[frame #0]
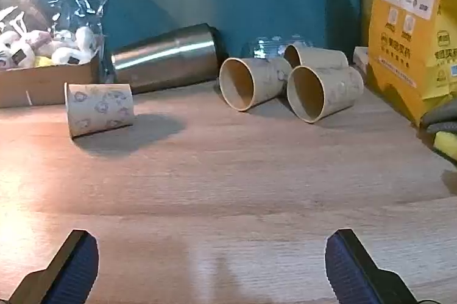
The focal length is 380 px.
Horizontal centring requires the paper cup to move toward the left.
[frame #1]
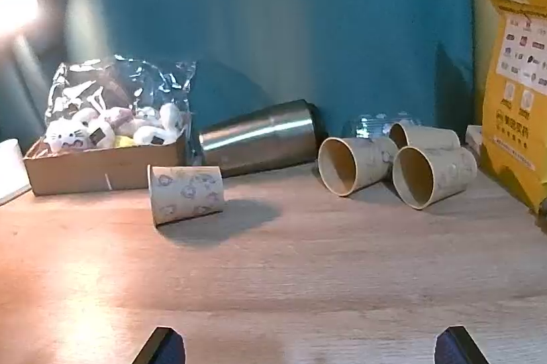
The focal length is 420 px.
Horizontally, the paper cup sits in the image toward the right.
